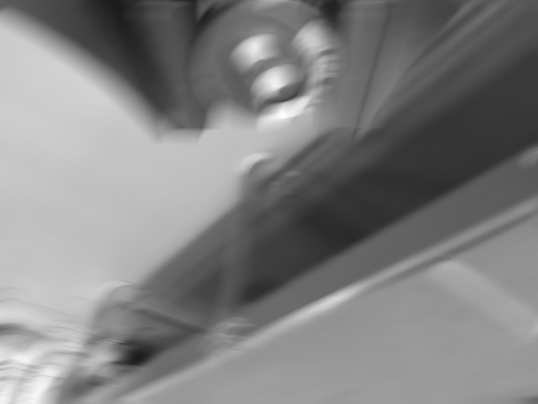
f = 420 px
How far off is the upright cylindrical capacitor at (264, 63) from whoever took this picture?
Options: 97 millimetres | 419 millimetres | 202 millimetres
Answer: 97 millimetres
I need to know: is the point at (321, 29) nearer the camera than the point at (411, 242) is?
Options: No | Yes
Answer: Yes
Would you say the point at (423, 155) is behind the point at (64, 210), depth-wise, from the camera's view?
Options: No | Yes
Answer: No
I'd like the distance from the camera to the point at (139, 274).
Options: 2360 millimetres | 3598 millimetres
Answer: 2360 millimetres
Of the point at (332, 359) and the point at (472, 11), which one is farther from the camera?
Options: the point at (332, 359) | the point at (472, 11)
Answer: the point at (472, 11)
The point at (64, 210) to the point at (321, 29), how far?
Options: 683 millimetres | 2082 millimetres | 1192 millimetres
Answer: 2082 millimetres
